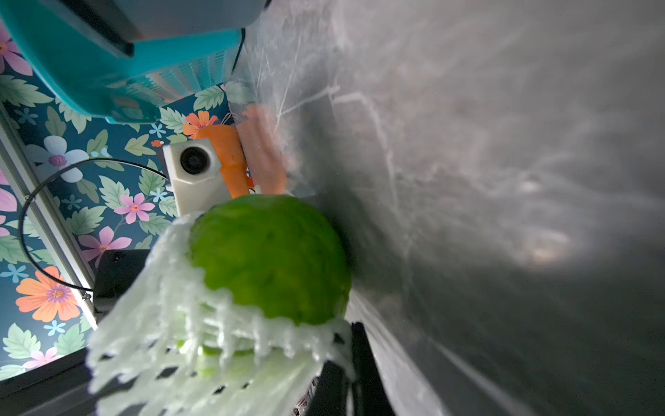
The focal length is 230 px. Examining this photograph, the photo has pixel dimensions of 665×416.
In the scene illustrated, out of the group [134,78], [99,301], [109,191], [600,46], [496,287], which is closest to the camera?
[600,46]

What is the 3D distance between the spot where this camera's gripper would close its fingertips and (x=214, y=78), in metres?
0.297

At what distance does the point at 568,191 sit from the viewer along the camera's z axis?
0.033m

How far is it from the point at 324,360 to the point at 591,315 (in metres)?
0.071

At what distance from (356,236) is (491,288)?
0.060 metres

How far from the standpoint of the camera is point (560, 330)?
0.039 meters

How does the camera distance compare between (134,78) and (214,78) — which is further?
(214,78)

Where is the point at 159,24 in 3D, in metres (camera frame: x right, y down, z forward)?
(-0.068, -0.061, 0.085)

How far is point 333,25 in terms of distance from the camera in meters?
0.072

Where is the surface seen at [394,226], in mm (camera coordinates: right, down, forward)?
(16, 7, 74)

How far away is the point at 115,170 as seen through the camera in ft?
1.706

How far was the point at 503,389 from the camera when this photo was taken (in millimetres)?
54

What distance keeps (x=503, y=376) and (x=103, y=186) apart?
73.7 centimetres

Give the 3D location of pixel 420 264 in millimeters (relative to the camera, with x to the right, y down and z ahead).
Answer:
(23, 17, 68)

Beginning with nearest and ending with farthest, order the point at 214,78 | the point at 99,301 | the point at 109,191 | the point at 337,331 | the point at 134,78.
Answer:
the point at 337,331, the point at 134,78, the point at 99,301, the point at 214,78, the point at 109,191

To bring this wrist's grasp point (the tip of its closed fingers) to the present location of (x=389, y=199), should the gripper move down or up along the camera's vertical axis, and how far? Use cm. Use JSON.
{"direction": "up", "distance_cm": 5.2}

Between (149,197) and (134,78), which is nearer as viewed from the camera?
(134,78)

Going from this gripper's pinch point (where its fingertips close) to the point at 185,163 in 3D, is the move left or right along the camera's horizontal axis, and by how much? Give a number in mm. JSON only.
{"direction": "left", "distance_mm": 129}

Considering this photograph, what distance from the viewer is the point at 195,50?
0.533 feet

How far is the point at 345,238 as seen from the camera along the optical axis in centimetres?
11.6

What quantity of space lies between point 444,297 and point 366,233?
3.8 cm

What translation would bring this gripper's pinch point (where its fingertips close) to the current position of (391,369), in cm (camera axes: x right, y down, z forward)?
(2.2, 2.3, 1.5)

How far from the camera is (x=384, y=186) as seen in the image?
0.238 feet

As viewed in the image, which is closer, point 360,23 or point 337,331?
point 360,23

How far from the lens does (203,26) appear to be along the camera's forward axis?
0.100m

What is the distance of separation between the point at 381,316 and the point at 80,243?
2.387 feet
